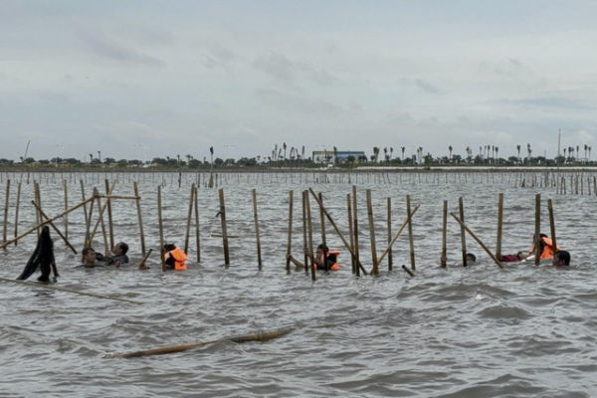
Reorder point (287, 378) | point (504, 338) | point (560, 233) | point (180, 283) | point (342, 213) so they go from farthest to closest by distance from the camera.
point (342, 213), point (560, 233), point (180, 283), point (504, 338), point (287, 378)

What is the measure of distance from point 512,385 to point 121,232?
73.6 ft

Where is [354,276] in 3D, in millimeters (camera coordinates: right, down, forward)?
(1214, 1666, 17688)

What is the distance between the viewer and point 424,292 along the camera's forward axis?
1576 centimetres

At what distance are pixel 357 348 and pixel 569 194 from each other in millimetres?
54857

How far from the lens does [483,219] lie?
37.0 m

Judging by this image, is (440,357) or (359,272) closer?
(440,357)

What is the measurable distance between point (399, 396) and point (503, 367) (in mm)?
1769

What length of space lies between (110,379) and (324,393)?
2.53 metres

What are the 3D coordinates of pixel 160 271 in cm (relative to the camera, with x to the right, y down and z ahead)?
(-321, 168, 1909)

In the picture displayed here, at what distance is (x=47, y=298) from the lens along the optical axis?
1529 centimetres

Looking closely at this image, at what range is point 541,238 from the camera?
19734 millimetres

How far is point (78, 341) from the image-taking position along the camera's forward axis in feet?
38.1

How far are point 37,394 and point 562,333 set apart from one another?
7387mm

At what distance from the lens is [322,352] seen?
11008 millimetres

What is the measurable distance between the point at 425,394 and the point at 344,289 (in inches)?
278

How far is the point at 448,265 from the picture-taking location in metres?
20.0

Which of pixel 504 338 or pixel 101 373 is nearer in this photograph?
pixel 101 373

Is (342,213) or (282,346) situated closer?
(282,346)

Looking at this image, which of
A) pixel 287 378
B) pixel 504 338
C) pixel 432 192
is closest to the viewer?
pixel 287 378

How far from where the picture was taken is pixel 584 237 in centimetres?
2745

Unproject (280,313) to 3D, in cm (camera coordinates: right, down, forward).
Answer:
(-31, 194, 1384)

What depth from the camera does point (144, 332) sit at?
40.5ft
